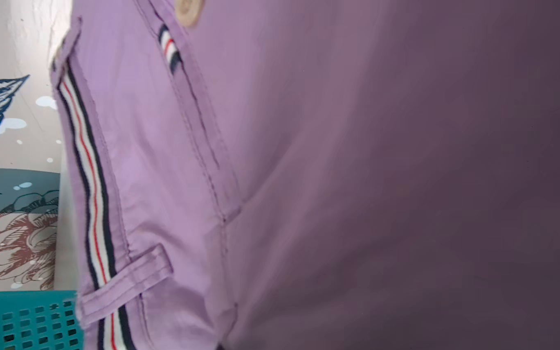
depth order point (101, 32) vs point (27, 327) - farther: Point (27, 327)
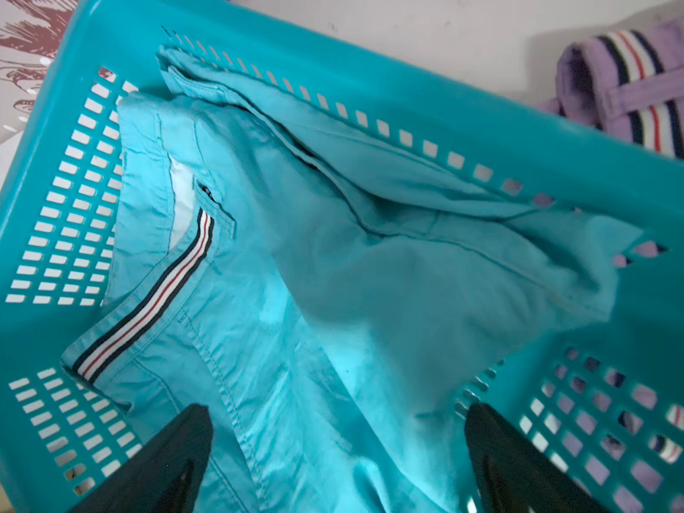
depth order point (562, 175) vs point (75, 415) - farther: Point (75, 415)
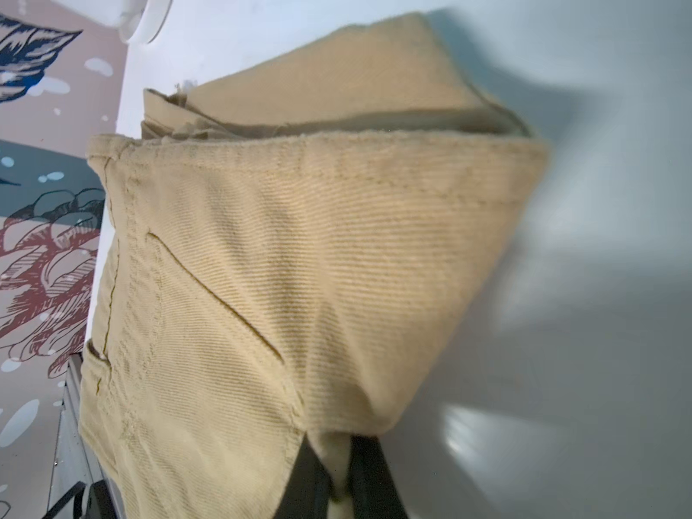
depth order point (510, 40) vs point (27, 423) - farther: Point (27, 423)
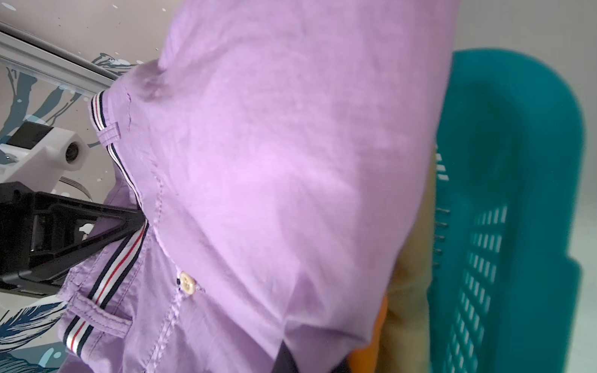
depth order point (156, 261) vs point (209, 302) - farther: Point (156, 261)
